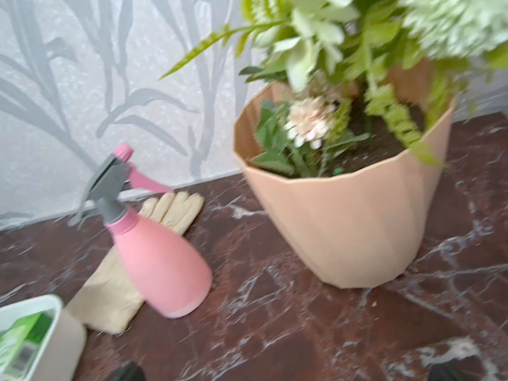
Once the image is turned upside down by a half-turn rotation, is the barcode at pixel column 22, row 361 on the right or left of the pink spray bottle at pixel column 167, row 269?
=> right
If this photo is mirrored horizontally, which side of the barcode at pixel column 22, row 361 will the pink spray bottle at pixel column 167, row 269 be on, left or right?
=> left
